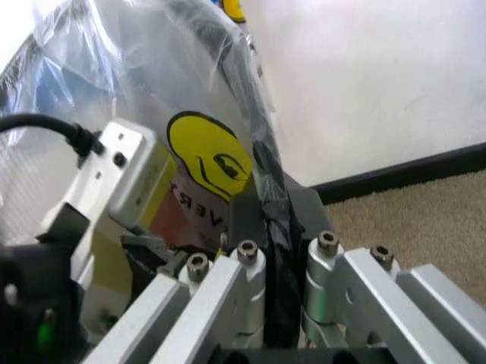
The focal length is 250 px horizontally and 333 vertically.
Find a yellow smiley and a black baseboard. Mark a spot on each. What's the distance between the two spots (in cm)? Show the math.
Yellow smiley: at (215, 159), depth ≈ 13.5 cm
Black baseboard: at (466, 159), depth ≈ 47.9 cm
Difference in the image plane ≈ 46.1 cm
Depth difference = 47.9 − 13.5 = 34.4 cm
Total distance = √(difference in the image plane² + depth difference²) = √(46.1² + 34.4²) = 57.5 cm
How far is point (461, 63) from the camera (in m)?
0.378
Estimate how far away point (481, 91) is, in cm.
40.3
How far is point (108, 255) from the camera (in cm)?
12.3
